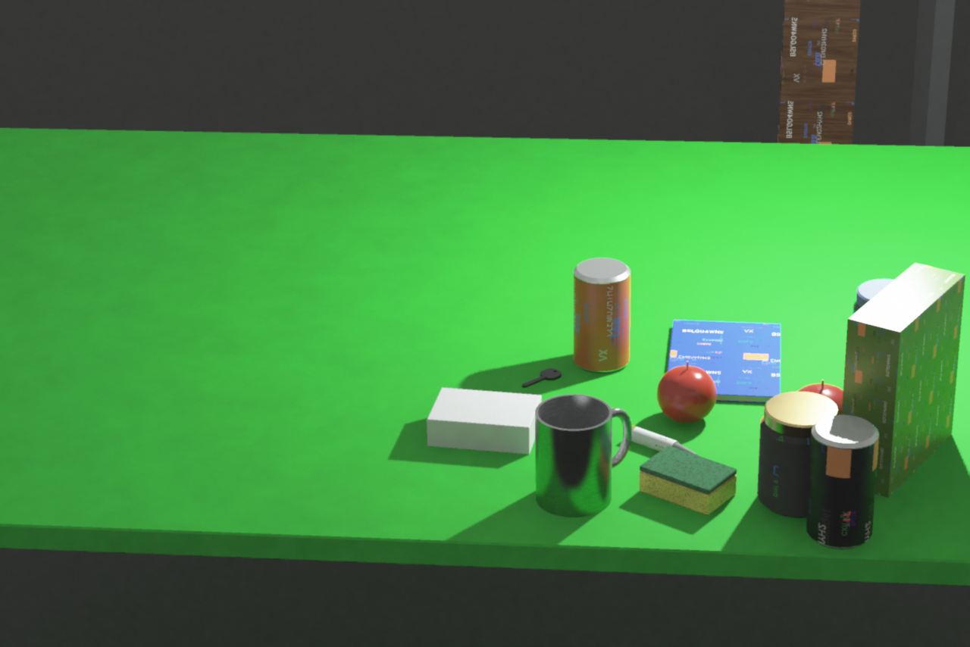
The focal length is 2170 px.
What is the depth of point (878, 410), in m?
2.231
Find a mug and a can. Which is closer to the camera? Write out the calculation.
Mug: at (577, 454), depth: about 221.0 cm
Can: at (601, 315), depth: about 249.5 cm
Comparison: 221.0 < 249.5
Answer: mug
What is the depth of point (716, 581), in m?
3.488
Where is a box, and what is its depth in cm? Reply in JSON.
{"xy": [483, 420], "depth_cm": 236.3}
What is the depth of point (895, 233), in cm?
288.1
